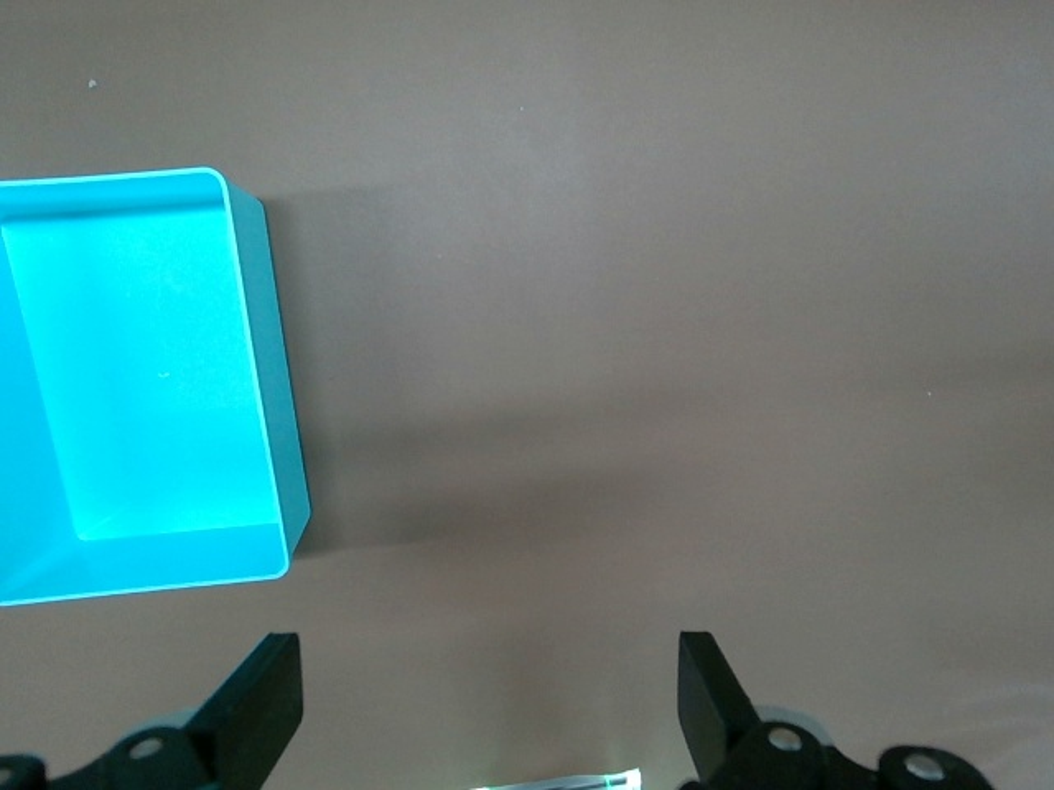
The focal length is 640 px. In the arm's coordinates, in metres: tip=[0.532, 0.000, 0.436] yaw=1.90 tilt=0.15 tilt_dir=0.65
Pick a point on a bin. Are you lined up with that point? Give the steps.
Bin: at (274, 427)
Where the gripper would land: (497, 360)
Error right in the picture ~ -0.182 m
Error up in the picture ~ -0.035 m
Picture right, in the arm's axes = (cos(yaw), sin(yaw)) = (cos(1.90), sin(1.90)) = (-0.323, 0.946)
Picture up, in the arm's axes = (-sin(yaw), cos(yaw)) = (-0.946, -0.323)
Move = error right * picture right + error up * picture up = -0.182 * (-0.323, 0.946) + (-0.035) * (-0.946, -0.323) = (0.092, -0.161) m
New position = tip + move = (0.532, 0.000) + (0.092, -0.161) = (0.624, -0.161) m
Length of the move = sqrt(0.092**2 + (-0.161)**2) = 0.185 m
Lined up (within 0.02 m)? 0.185 >= 0.02, so no
